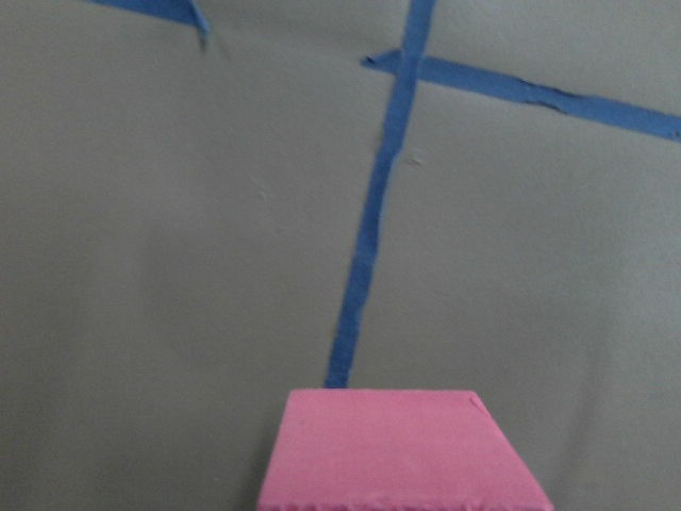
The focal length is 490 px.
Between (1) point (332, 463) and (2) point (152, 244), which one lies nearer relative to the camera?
(1) point (332, 463)

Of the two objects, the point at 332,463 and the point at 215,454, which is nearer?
the point at 332,463

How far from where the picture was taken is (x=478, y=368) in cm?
20.7

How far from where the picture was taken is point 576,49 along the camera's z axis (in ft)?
0.66

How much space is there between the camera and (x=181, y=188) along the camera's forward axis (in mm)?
202

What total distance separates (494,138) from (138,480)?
206 mm

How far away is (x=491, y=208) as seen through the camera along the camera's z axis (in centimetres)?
20.3

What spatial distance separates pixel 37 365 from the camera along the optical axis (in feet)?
0.68

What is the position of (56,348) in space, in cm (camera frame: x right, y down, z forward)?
(-11.9, 4.0, 20.5)

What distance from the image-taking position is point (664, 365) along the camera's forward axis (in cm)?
20.7

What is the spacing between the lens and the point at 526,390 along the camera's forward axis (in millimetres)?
207

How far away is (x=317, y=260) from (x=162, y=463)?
0.356 feet

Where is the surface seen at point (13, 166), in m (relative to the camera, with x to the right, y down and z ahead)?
(-0.135, -0.036, 0.201)

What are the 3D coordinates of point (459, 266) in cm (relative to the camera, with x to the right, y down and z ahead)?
(4.9, 0.5, 20.4)

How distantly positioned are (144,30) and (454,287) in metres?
0.17

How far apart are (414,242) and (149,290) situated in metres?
0.11

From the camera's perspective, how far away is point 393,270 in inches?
8.04

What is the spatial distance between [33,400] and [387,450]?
0.16 m

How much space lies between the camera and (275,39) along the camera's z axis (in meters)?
0.20

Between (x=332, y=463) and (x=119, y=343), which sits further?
(x=119, y=343)

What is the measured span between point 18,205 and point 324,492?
0.17 metres
